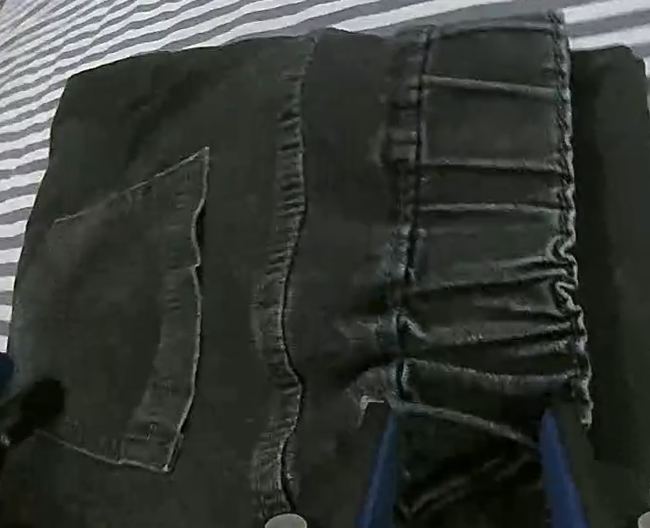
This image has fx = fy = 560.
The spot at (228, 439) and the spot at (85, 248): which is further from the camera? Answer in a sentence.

Between the spot at (228, 439) and the spot at (85, 248), the object deeper in the scene is the spot at (85, 248).

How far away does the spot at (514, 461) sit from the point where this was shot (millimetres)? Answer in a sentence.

The spot at (514, 461) lies at roughly 114 millimetres from the camera.

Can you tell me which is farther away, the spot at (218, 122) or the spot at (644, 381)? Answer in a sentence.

As for the spot at (218, 122) and the spot at (644, 381), the farther away is the spot at (218, 122).

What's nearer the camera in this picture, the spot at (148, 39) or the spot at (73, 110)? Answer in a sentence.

Comparing the spot at (148, 39) with the spot at (73, 110), the nearer to the camera is the spot at (73, 110).

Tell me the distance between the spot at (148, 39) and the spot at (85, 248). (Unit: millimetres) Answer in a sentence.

distance from the spot at (148, 39) to the spot at (85, 248) is roughly 145 millimetres

